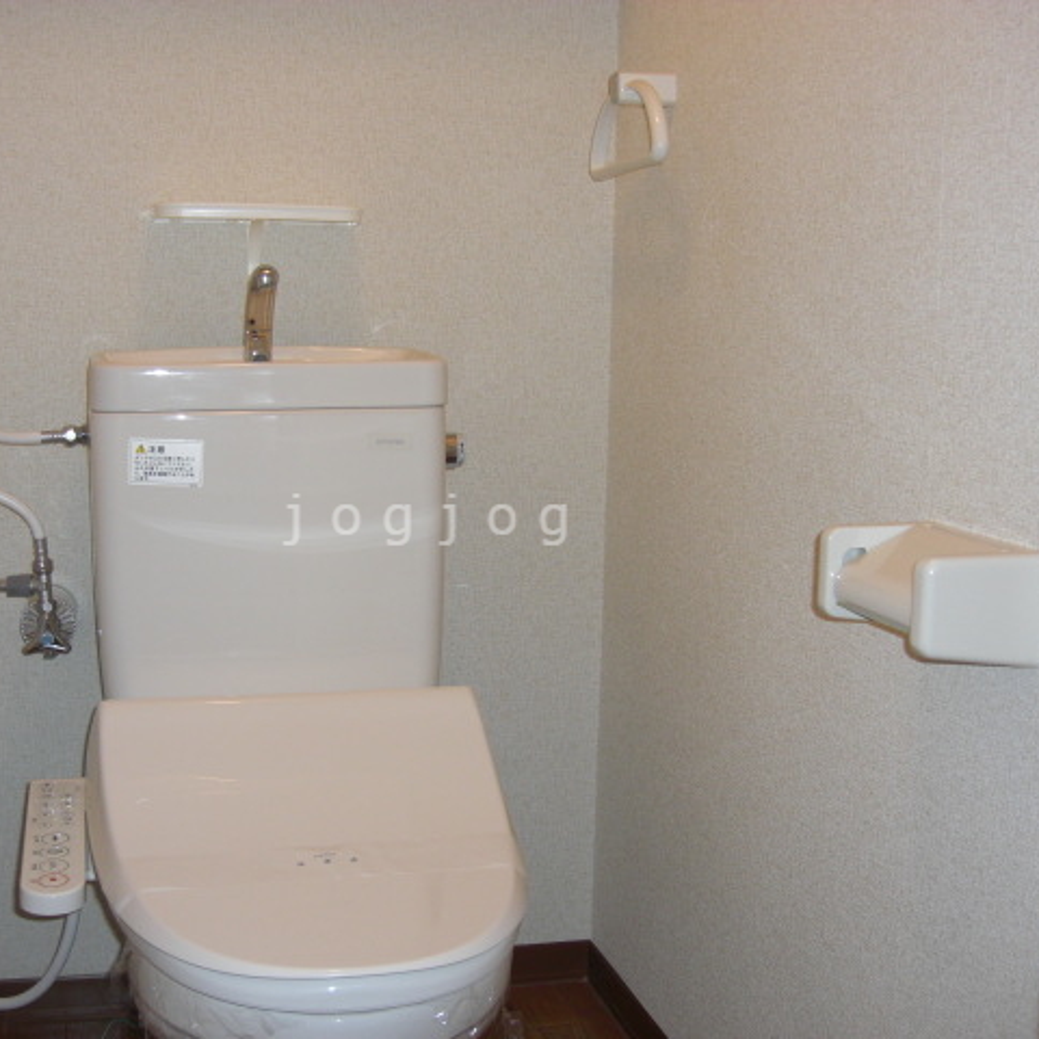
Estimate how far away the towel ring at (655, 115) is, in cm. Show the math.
Edges: (617, 72), (617, 178)
Physical size ≈ 11.9 cm
Size in pixels = 178 - 72 = 106 px
Focal length ≈ 1520 px
Depth = focal length · physical size / size in pixels = 1520 · 11.9 / 106 = 170.6 cm
